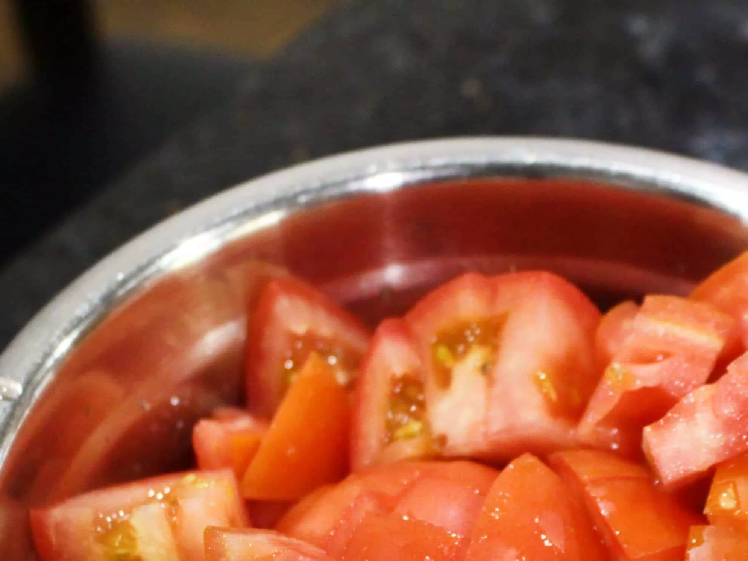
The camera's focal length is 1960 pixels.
what's the real distance pixel [639, 257] to the orange tomato piece at [303, 437]
No need to be exact.
=> As the crow flies, pixel [639, 257] to the orange tomato piece at [303, 437] is 8 centimetres.
Based on this photo, what's the distance between pixel [317, 298] and pixel [492, 229]? No need to be exact.
=> The direct distance between pixel [317, 298] and pixel [492, 229] works out to 4 centimetres.
Estimate how far from the lens the orange tomato piece at [303, 437] is. No need to be exact.
=> Looking through the camera, the orange tomato piece at [303, 437] is about 37 centimetres away.
What depth would a depth sensor at the camera report for pixel [492, 229]? No need to be exact.
=> Looking through the camera, pixel [492, 229] is about 40 centimetres away.
Checking: how far is pixel [639, 257] from my camera right now? No need to be exact.
=> The camera sees pixel [639, 257] at a depth of 40 centimetres.
